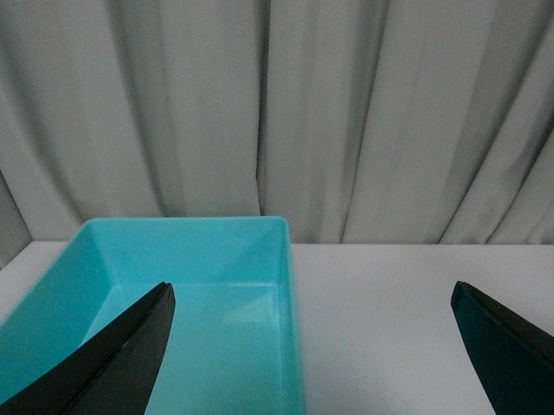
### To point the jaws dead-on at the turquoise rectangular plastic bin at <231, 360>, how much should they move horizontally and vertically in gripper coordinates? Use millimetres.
56 mm to the left, then 245 mm down

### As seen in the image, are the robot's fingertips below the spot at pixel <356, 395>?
no

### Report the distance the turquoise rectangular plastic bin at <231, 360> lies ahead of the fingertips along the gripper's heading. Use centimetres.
approximately 15.7 cm

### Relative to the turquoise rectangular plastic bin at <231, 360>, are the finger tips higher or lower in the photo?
higher

